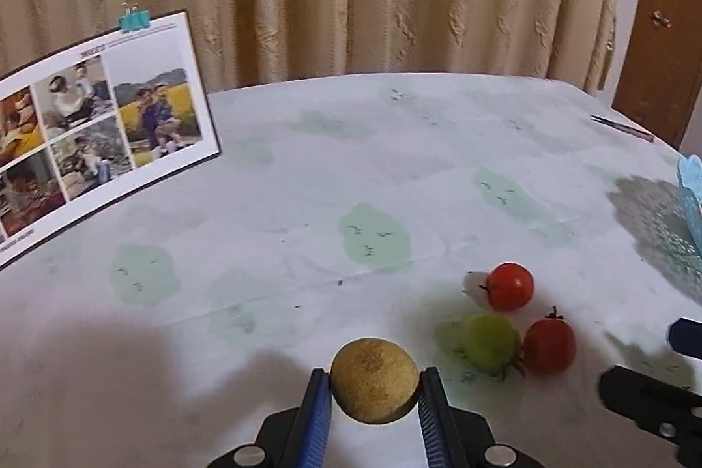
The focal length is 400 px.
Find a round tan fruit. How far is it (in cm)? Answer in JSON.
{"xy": [374, 380], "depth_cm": 11.1}
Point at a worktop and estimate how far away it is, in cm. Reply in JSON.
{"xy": [314, 213], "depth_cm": 27.9}
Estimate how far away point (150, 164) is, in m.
0.296
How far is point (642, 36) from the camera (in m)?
1.195
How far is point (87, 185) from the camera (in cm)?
26.2
